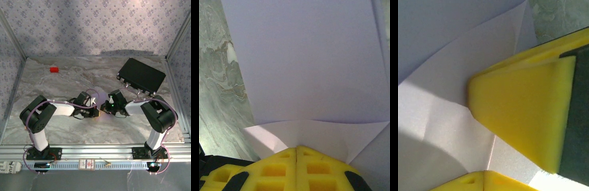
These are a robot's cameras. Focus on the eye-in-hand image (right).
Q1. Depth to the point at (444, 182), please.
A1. around 77 mm

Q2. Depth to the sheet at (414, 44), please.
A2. around 64 mm

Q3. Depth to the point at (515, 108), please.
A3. around 64 mm

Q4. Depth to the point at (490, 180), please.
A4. around 77 mm

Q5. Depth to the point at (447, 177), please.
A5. around 78 mm

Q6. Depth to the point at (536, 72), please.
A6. around 57 mm

